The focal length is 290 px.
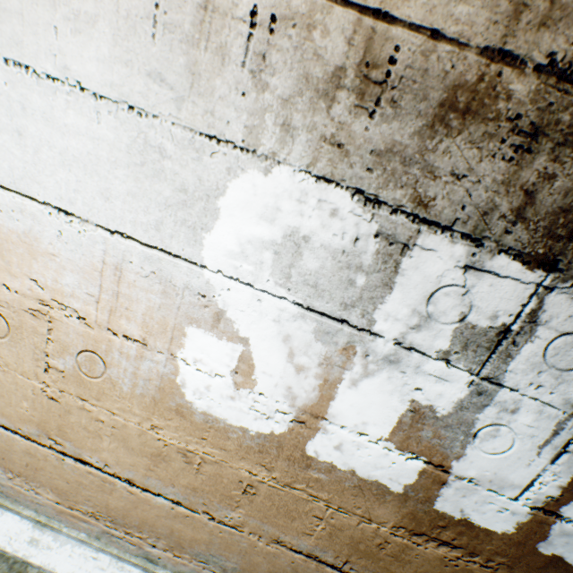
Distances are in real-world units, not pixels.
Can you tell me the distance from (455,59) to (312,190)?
0.39m

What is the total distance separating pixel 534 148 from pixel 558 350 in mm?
512

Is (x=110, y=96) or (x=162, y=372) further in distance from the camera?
(x=162, y=372)

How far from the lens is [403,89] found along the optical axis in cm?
62

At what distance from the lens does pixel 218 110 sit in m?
0.70

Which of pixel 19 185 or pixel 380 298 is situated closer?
pixel 380 298

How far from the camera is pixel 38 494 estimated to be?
127 centimetres

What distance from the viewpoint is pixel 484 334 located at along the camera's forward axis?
0.76 metres

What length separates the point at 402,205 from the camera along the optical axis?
0.70 meters

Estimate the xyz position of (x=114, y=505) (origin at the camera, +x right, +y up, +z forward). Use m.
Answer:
(-0.73, -0.93, 1.21)

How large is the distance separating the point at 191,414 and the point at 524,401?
3.36 feet

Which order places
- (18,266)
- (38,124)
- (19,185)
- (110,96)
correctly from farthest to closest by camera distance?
(18,266)
(19,185)
(38,124)
(110,96)

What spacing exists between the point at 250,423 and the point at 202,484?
0.37 m

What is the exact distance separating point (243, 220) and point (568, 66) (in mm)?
748

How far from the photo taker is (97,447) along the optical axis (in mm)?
1123

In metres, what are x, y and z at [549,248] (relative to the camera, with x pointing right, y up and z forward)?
(0.62, 0.09, 0.68)

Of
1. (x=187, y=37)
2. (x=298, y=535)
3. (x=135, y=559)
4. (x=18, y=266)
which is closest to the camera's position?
(x=187, y=37)

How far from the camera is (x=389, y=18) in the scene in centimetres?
59

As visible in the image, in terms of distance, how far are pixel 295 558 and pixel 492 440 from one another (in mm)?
894

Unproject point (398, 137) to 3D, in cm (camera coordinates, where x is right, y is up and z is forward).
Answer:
(26, 34, 66)

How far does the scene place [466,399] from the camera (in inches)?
32.5

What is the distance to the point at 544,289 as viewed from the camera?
71 centimetres

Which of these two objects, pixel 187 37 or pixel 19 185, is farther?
pixel 19 185
